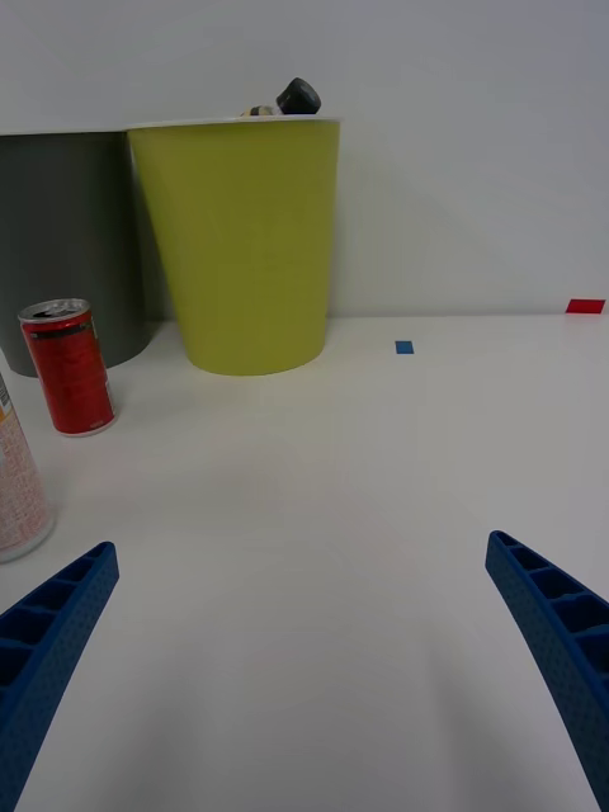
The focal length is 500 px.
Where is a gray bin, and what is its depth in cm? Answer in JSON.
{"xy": [64, 241], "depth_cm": 45.6}
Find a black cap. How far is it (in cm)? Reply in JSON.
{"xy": [298, 95], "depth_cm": 39.6}
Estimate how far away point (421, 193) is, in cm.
57.9
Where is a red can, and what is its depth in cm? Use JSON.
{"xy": [66, 367], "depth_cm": 39.0}
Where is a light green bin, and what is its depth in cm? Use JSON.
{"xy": [241, 241], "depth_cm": 43.8}
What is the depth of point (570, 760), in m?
0.197
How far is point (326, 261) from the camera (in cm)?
50.7
